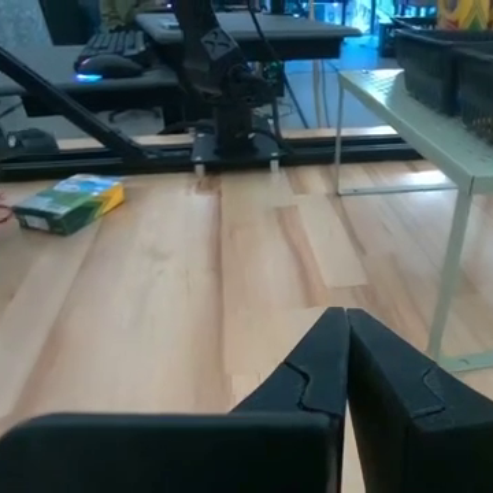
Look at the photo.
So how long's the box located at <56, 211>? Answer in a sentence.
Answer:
I'd guess 115 millimetres.
